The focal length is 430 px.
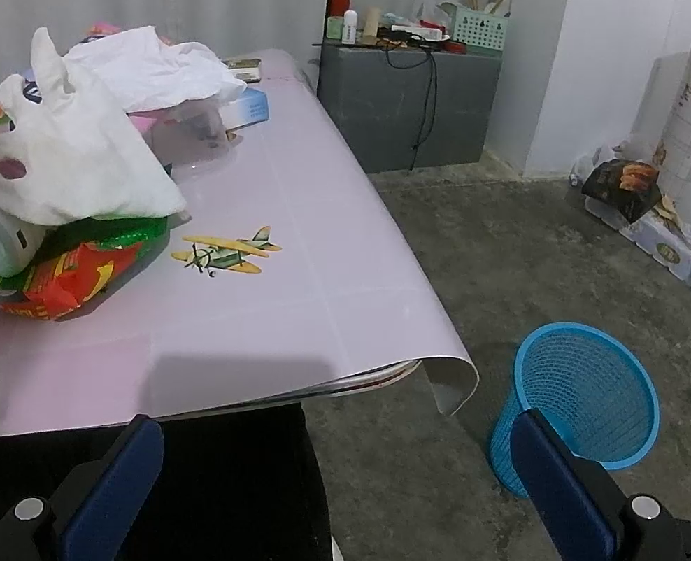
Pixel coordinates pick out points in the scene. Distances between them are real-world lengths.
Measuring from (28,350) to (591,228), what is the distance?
144.2 centimetres

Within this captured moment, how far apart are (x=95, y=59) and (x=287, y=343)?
268 millimetres

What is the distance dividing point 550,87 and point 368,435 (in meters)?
1.209

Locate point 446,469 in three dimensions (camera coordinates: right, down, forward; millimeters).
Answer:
(169, 311, 648)

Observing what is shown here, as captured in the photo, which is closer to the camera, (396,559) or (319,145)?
(319,145)

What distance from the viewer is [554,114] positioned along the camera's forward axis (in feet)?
4.184

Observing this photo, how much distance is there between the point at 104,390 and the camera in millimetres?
195

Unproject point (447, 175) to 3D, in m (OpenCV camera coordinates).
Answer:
(0.339, -0.350, 1.376)

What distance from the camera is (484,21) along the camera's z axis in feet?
3.770

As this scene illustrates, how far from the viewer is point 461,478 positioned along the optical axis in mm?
638

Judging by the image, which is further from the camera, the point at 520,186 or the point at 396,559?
the point at 520,186

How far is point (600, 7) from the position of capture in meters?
1.010

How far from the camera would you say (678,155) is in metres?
1.091

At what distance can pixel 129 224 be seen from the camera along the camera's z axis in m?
0.256

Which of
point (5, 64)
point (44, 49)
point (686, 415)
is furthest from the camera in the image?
point (5, 64)

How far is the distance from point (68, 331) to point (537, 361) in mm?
622

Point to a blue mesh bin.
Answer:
(583, 398)

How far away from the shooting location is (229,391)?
0.203 metres
